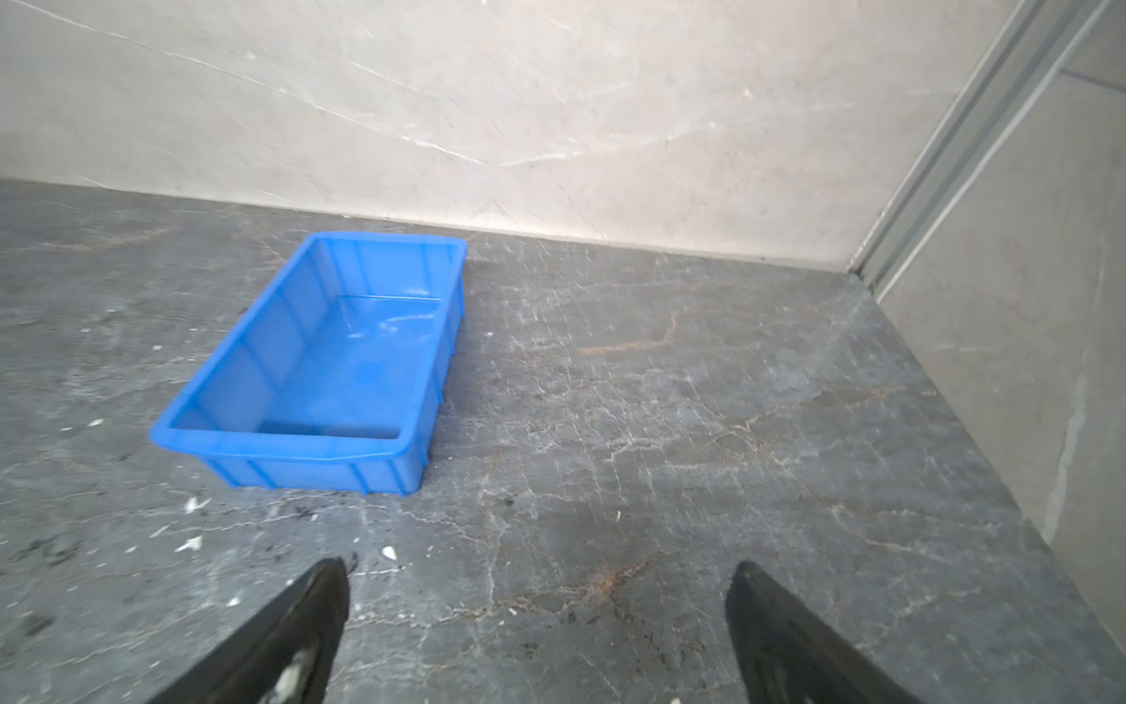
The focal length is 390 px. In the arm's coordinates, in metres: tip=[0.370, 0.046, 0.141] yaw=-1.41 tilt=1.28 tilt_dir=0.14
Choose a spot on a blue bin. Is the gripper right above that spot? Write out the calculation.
Blue bin: at (307, 406)
Going straight down, the gripper lands at: (525, 683)
Error right in the picture ≈ -0.159 m
Error up in the picture ≈ 0.146 m
Picture right, in the arm's axes = (cos(yaw), sin(yaw)) = (cos(-1.41), sin(-1.41)) = (0.160, -0.987)
Picture up, in the arm's axes = (-sin(yaw), cos(yaw)) = (0.987, 0.160)
Move = error right · picture right + error up · picture up = -0.159 · (0.160, -0.987) + 0.146 · (0.987, 0.160) = (0.119, 0.180) m
New position = tip + move = (0.370, 0.046) + (0.119, 0.180) = (0.489, 0.226) m
Length of the move = √(0.119² + 0.180²) = 0.216 m
Lined up (within 0.02 m)? 0.216 ≥ 0.02, so no
